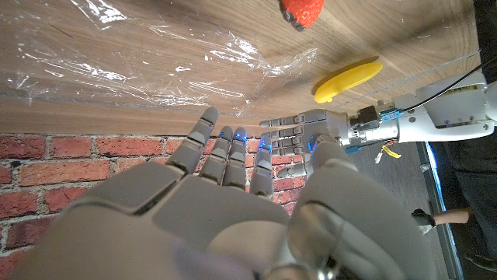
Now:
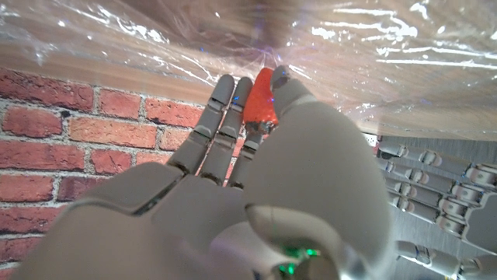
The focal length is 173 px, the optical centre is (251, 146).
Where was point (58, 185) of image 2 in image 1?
[7, 233]
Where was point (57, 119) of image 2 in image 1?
[7, 169]
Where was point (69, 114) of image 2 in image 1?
[19, 164]
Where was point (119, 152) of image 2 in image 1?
[74, 188]
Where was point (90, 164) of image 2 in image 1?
[43, 205]
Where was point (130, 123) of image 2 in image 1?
[84, 160]
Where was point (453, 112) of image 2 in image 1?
[291, 96]
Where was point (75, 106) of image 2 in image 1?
[26, 155]
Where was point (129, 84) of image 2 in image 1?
[83, 124]
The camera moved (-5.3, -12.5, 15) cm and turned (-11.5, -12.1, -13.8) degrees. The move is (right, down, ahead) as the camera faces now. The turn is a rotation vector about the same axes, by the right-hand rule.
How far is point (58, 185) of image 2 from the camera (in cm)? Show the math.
Same point in image 1: (7, 233)
Lens distortion: small, but non-square pixels can throw off triangulation
Depth by eye ~ 41.3 cm
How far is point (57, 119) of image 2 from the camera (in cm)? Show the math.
Same point in image 1: (7, 169)
Lens distortion: small
With the camera's turn undone = (7, 169) rotated by (11.5, 12.1, 13.8) degrees = (93, 90)
Parallax in x = 93 - 57 = 36 px
Pixels from centre = 93 - 251 = -158 px
Depth = (focal length * move right - pixels from centre * move ahead) / parallax = (173 * (-5.3) - (-158) * 15) / 36 = (-916.9 - (-2370)) / 36 = 1453.1 / 36 = 40.4 cm
